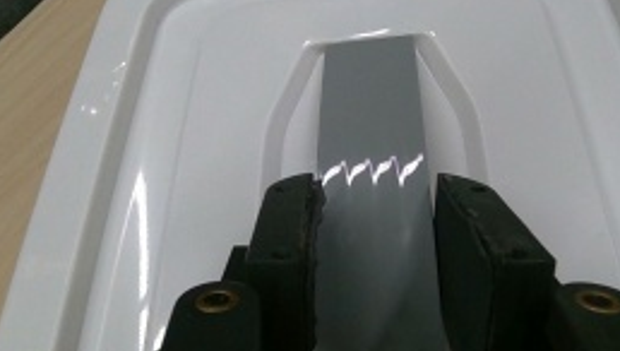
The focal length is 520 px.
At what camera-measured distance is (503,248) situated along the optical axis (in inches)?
3.00

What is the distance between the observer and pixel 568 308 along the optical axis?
6.7cm

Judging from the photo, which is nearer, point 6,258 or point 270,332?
point 270,332

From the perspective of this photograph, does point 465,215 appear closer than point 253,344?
No

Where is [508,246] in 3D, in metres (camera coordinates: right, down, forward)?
(0.030, 0.011, 0.077)

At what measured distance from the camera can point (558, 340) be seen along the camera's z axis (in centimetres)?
6.7

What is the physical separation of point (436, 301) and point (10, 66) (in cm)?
37.7

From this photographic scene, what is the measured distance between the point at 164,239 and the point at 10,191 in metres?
0.191

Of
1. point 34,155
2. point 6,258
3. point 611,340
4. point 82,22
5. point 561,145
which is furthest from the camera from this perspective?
point 82,22

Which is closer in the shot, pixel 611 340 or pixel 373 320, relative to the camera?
pixel 611 340

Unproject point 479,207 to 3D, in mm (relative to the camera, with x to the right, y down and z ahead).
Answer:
(30, 6, 91)

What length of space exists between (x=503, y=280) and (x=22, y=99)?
1.190ft

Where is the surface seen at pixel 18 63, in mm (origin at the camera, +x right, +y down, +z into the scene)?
(-204, -78, 375)

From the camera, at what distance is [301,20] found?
0.209 metres

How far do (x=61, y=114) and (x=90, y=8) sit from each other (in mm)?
97

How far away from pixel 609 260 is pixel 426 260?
0.223 feet

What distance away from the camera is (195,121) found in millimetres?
198

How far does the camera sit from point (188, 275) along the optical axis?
0.170 metres

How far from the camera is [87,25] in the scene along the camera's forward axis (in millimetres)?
383

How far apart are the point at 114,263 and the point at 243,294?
0.383 ft

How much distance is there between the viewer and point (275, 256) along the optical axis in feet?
0.261

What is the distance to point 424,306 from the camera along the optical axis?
0.319ft

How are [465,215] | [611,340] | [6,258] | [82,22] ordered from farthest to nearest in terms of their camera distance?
1. [82,22]
2. [6,258]
3. [465,215]
4. [611,340]
